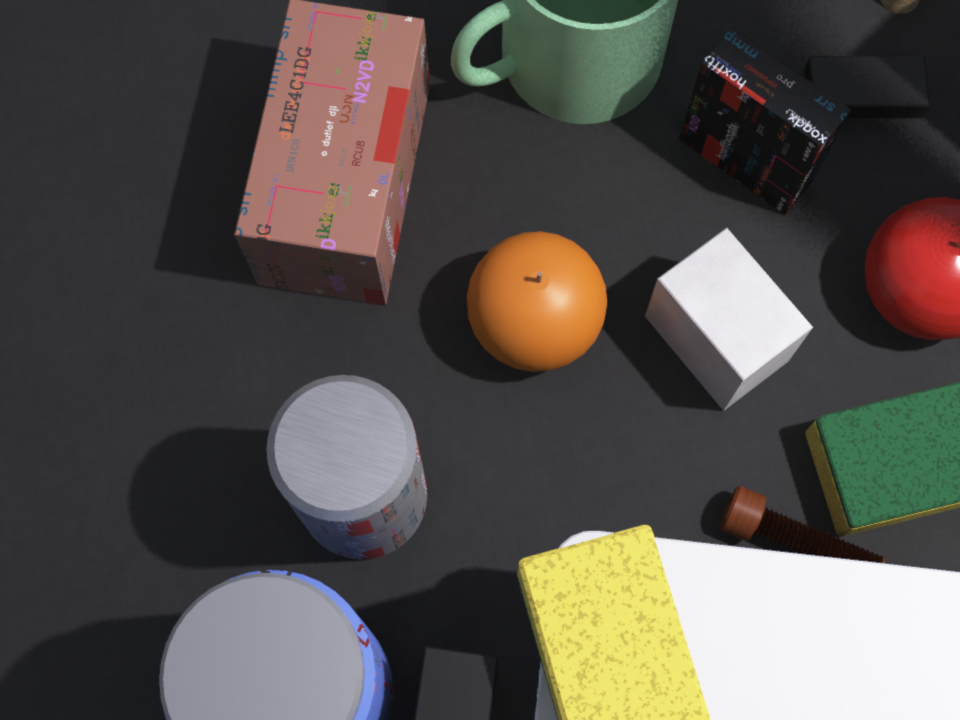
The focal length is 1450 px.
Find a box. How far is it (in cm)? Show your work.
Pixel: (335, 152)
Endpoints: (305, 292), (362, 10)
Span in the image = √((362 − 305)² + (292 − 10)²) = 288 px
Actual span ≈ 14.9 cm
Distance = focal length × actual span / span in the image = 1450 × 14.9 / 288 = 75.0 cm
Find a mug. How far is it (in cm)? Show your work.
Pixel: (572, 53)
Endpoints: (451, 62), (662, 62)
Span in the image = 662 − 451 = 211 px
Actual span ≈ 11.7 cm
Distance = focal length × actual span / span in the image = 1450 × 11.7 / 211 = 80.4 cm
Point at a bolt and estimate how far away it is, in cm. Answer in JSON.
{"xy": [784, 529], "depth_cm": 72.6}
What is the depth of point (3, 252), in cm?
78.9
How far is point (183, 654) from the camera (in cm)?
58.5
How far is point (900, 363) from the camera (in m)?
0.768
